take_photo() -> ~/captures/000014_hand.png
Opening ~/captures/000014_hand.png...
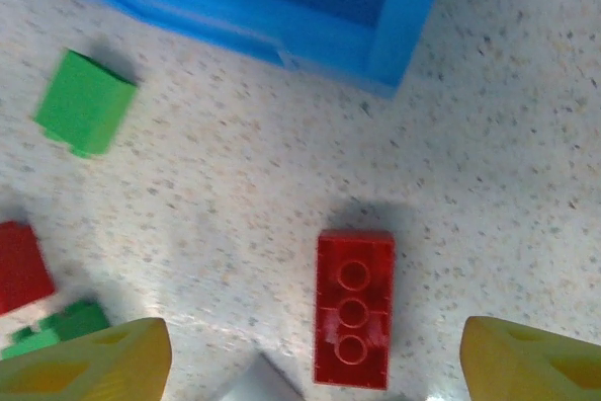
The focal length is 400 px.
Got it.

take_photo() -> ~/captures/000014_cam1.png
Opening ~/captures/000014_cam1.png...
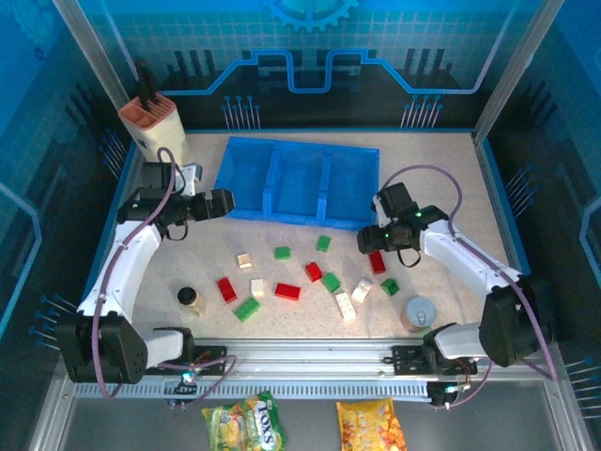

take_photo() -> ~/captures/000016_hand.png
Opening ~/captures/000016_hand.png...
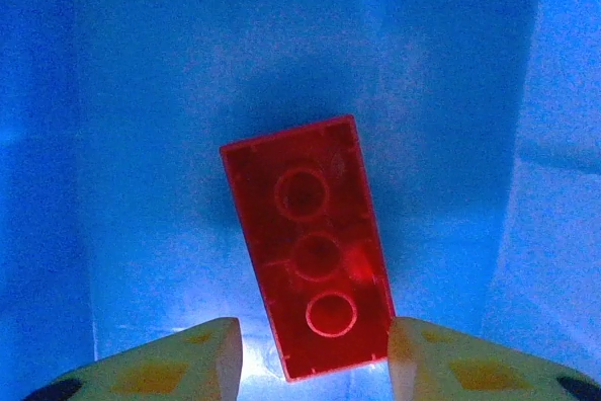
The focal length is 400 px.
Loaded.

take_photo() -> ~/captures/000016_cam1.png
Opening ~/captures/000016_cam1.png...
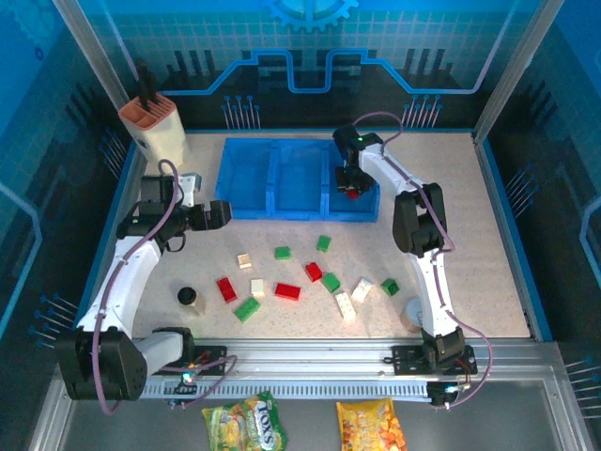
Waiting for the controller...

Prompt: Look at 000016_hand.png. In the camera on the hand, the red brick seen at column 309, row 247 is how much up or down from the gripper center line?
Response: On the wrist cam picture, the red brick seen at column 309, row 247 is away from where the fingers aim, vertically, by 1.5 cm up.

